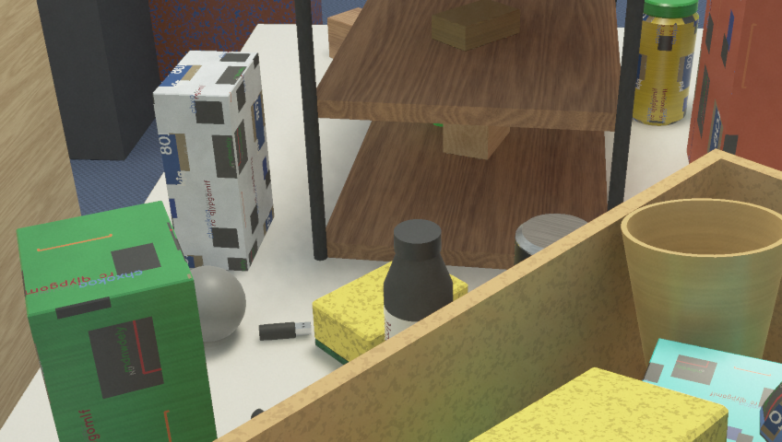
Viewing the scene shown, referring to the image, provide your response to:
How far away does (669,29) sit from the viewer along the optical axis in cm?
100.6

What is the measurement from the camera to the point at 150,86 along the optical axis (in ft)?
8.997

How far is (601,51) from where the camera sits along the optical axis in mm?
859

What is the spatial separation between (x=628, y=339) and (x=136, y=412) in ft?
1.024

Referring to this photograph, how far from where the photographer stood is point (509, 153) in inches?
38.80

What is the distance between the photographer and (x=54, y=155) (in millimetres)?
1480

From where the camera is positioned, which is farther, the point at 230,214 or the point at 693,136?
the point at 693,136

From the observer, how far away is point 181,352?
465mm

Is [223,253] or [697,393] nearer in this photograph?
[697,393]

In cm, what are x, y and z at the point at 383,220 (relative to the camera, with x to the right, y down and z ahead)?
(-0.7, 0.0, 87.9)

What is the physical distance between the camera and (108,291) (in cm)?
44.1

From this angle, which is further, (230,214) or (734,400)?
(230,214)

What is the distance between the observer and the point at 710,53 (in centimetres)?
89.3

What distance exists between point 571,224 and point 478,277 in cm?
20.1

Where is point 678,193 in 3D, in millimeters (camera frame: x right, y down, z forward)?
(173, -16, 606)

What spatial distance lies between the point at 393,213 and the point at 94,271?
0.456 m

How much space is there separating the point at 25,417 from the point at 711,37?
64.5cm
